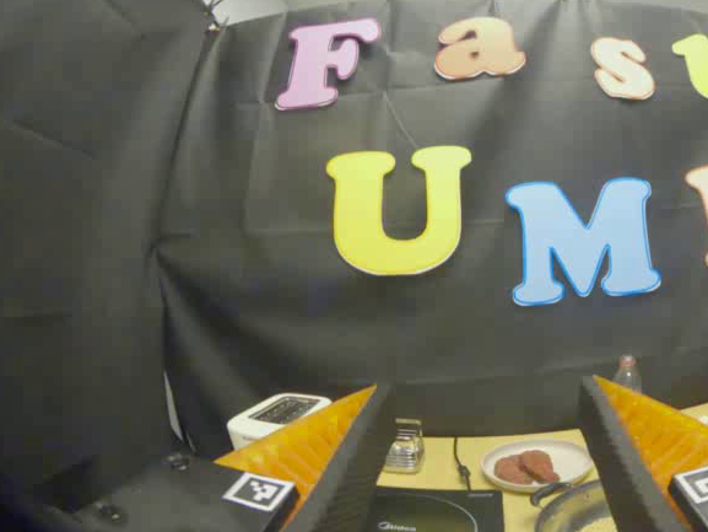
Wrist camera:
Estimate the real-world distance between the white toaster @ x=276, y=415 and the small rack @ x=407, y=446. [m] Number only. 0.265
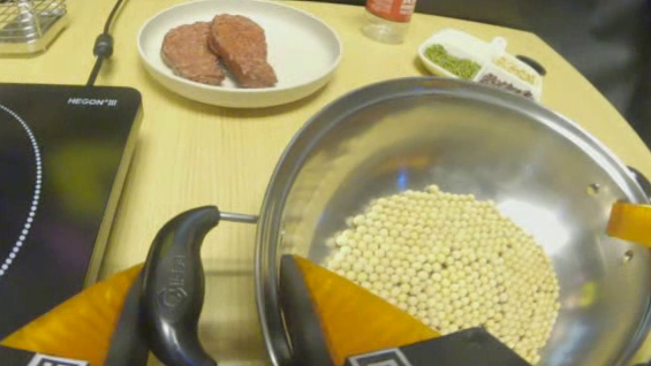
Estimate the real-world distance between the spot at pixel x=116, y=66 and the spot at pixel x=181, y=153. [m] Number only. 0.151
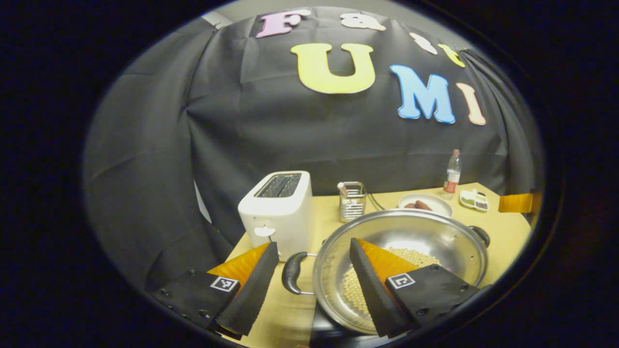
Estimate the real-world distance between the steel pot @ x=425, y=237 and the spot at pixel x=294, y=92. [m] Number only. 0.622
